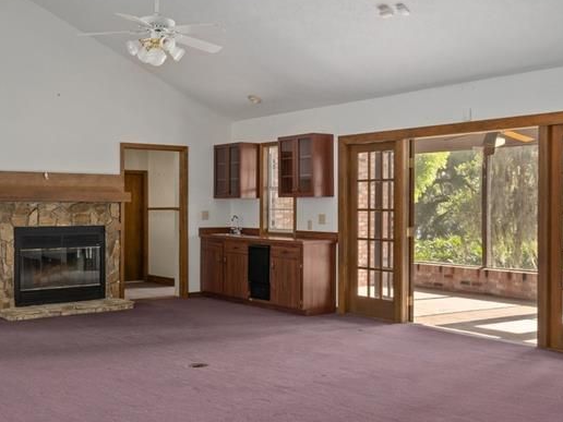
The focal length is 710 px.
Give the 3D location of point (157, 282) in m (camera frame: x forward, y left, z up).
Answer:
(11.81, 2.09, -1.22)

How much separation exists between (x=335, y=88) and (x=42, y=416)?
216 inches

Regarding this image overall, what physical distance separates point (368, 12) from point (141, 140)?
13.9 ft

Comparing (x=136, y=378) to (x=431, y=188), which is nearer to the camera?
(x=136, y=378)

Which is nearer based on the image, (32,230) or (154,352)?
(154,352)

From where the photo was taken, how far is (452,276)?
1241cm

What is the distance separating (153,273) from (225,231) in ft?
6.49

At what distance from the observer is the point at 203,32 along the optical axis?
805cm

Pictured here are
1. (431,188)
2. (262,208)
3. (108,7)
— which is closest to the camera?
(108,7)

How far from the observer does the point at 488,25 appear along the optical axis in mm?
6462

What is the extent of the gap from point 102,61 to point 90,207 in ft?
6.44

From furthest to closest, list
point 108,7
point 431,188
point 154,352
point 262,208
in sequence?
1. point 431,188
2. point 262,208
3. point 108,7
4. point 154,352

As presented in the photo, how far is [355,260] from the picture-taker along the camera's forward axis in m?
8.99

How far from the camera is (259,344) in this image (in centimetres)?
692

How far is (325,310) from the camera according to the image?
9033 millimetres

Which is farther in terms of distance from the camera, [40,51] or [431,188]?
[431,188]

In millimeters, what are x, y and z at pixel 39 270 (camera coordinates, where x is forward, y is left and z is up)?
(8810, 3077, -764)

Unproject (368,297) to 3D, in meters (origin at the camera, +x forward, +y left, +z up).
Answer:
(8.84, -1.06, -1.07)

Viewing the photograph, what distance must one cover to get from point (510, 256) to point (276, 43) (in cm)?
729

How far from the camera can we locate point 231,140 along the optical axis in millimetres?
10869

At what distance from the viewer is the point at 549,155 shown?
6.97 meters

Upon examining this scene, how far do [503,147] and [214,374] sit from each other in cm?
919

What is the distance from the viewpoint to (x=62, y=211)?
901cm
